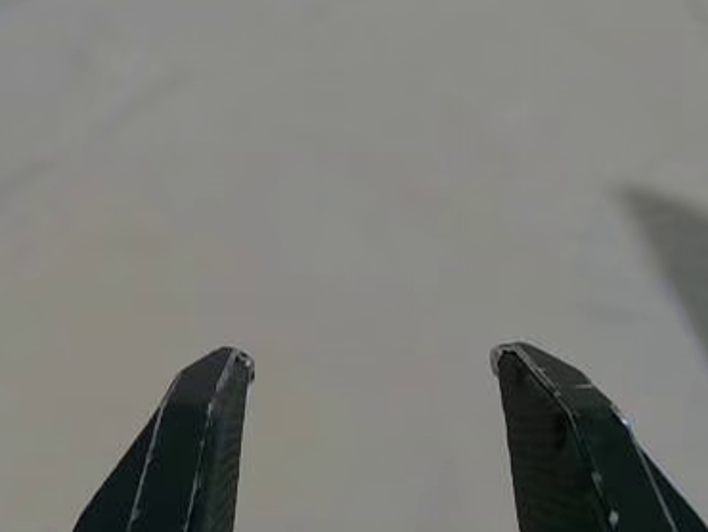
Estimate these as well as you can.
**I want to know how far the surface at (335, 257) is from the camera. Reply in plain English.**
It's about 339 mm away.

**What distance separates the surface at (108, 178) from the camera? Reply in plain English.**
Somewhere near 368 mm.

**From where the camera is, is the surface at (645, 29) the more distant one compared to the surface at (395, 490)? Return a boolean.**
True

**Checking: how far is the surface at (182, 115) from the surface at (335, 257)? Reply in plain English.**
137 mm

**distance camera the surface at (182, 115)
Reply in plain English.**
Depth: 415 mm.

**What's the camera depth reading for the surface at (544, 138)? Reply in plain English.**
Around 421 mm.

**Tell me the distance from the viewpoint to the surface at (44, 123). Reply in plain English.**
About 400 mm.

